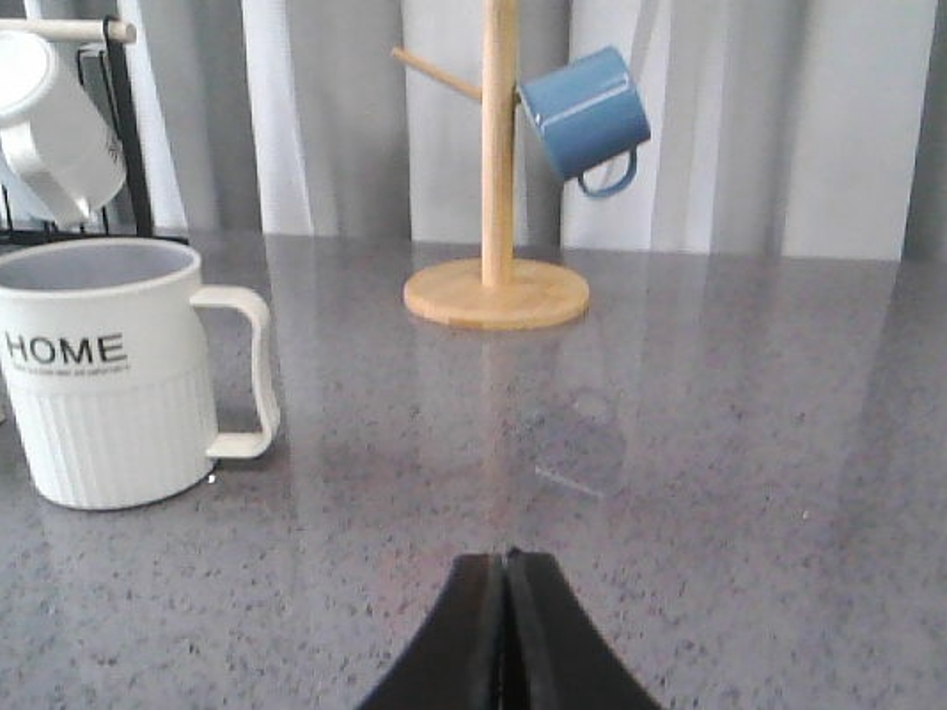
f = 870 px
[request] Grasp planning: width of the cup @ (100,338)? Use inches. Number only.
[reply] 4.0
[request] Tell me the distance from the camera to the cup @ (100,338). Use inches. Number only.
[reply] 13.0
